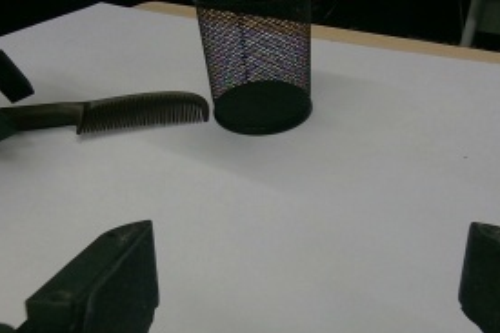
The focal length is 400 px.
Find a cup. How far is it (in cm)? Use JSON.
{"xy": [253, 31], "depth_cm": 25.4}
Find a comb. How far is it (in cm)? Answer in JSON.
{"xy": [150, 110], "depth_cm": 33.0}
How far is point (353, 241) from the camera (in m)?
0.221
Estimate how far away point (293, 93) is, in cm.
29.6
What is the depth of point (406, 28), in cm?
175.3
